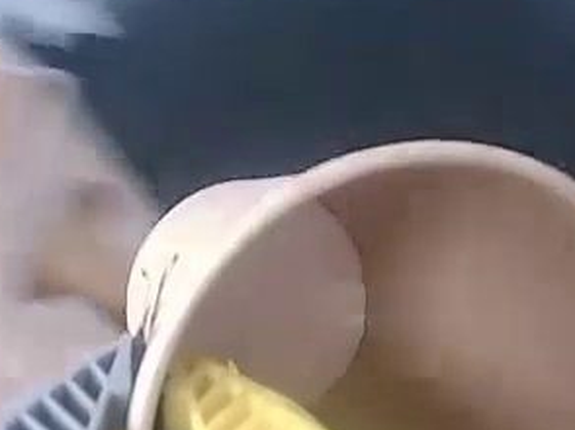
For the log: distance between the spot at pixel 358,57 and the cup seen at 470,358?
(A) 761 millimetres
(B) 3128 millimetres
(C) 1543 millimetres
(D) 376 millimetres
D
Give me the depth of the cup seen at 470,358.
(A) 90 millimetres
(B) 171 millimetres
B
what is distance of the spot at pixel 278,10 to the camera
(A) 157 millimetres
(B) 600 millimetres
(C) 245 millimetres
(D) 384 millimetres
B
Need depth of the spot at pixel 251,92 from the camera.
(A) 335 millimetres
(B) 554 millimetres
B
what depth is the spot at pixel 372,67 at
(A) 1981 millimetres
(B) 1264 millimetres
(C) 515 millimetres
(D) 807 millimetres
C
How far into the scene is the spot at pixel 319,108, counting from the camera?
(A) 833 millimetres
(B) 512 millimetres
B
How far is the spot at pixel 251,92 to the spot at pixel 486,40?
(A) 34 millimetres
(B) 147 millimetres
(C) 71 millimetres
B
Range to the spot at pixel 429,122?
(A) 1889 millimetres
(B) 937 millimetres
(C) 465 millimetres
C
